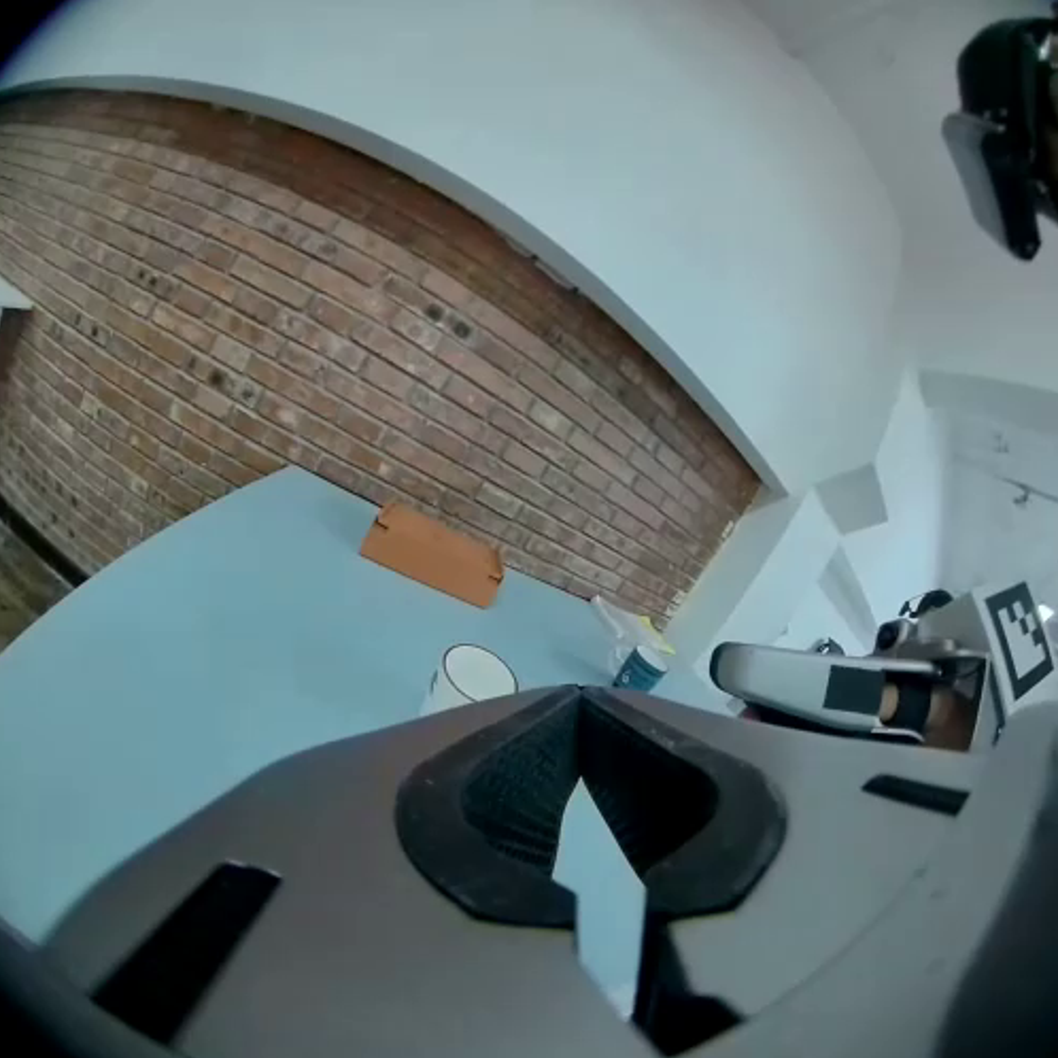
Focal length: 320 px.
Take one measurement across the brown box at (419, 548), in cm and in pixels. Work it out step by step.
Actual size: about 23.5 cm
Opposite edges: (371, 525), (497, 586)
Size in the image = sqrt((497 - 371)^2 + (586 - 525)^2) = 140 px
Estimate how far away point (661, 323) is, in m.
0.610
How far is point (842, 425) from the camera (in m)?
0.886
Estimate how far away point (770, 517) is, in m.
0.995
